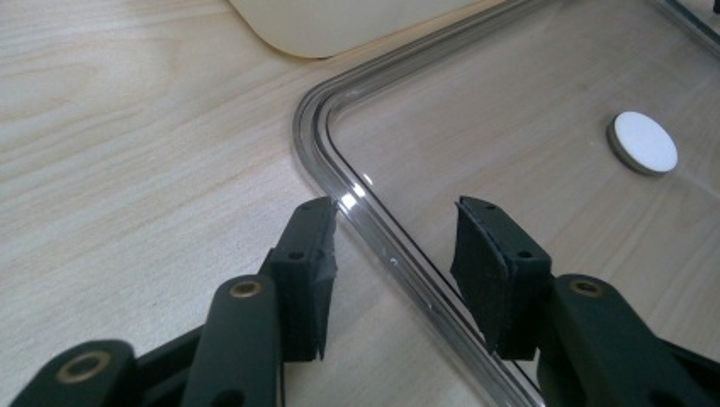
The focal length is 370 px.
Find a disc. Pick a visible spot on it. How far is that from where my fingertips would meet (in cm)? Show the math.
Where the fingertips would meet: at (391, 228), depth ≈ 11.4 cm
Disc: at (642, 143), depth ≈ 18.1 cm
Forward = object depth − fingertip depth = 18.1 − 11.4 = 6.7 cm
Right of the fingertips ≈ 13.0 cm
Down from the fingertips ≈ -3.7 cm
Distance = √(forward² + right² + down²) = √(6.7² + 13.0² + (-3.7)²) = 15.1 cm
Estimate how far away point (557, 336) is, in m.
0.065
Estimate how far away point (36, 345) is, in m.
0.092
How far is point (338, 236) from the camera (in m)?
0.125
